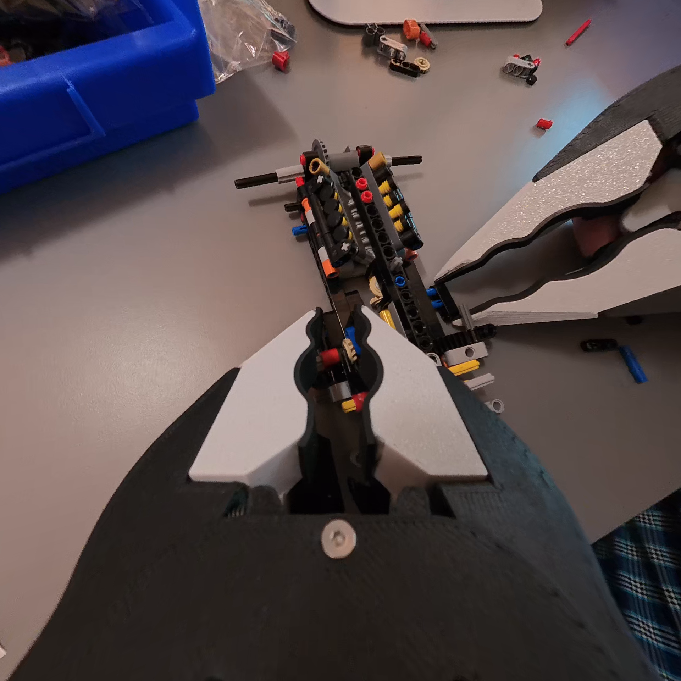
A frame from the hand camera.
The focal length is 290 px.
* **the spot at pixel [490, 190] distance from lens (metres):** 0.206
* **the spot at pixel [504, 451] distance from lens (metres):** 0.068
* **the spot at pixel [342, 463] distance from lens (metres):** 0.143
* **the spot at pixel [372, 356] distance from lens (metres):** 0.100
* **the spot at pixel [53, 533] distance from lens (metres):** 0.119
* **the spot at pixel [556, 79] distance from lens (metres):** 0.250
